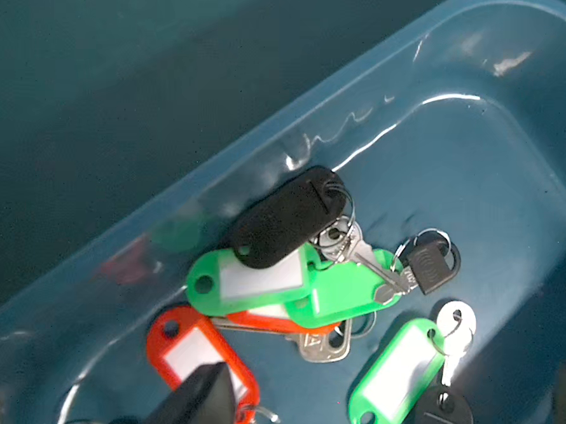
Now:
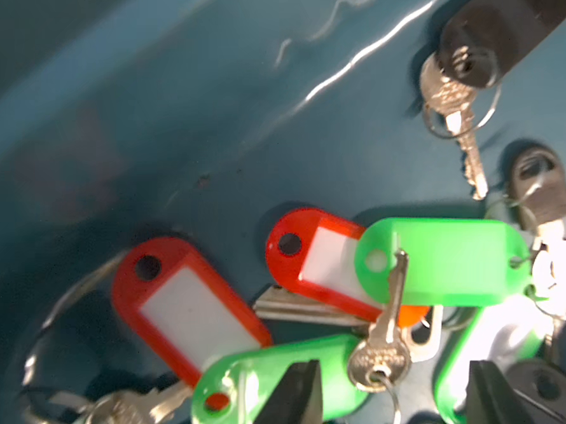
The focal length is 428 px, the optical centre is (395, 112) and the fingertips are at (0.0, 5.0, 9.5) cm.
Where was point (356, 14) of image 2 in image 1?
[324, 151]
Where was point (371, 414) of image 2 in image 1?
out of view
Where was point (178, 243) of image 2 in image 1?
[192, 312]
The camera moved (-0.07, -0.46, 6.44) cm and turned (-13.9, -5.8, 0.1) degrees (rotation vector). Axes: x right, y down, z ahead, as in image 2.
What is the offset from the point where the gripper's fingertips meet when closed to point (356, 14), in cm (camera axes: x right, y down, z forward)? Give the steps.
Match in image 1: (324, 151)
Lens distortion: small, but non-square pixels can throw off triangulation
Depth by eye ~ 10.9 cm
Right of the camera ~ -1.0 cm
Down from the camera ~ -2.3 cm
Offset = (right, down, depth) - fingertips = (-1.0, -2.3, 10.9) - (0.0, 5.0, 9.5) = (-1.0, -7.3, 1.4) cm
Between the fingers? no
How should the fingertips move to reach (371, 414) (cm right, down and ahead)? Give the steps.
Match in image 1: out of view, so can't triangulate
Depth by eye ~ 12.1 cm
Right of the camera ~ -0.7 cm
Down from the camera ~ 8.0 cm
Offset = (right, down, depth) - fingertips = (-0.7, 8.0, 12.1) - (0.0, 5.0, 9.5) = (-0.7, 3.0, 2.6) cm
Between the fingers? no
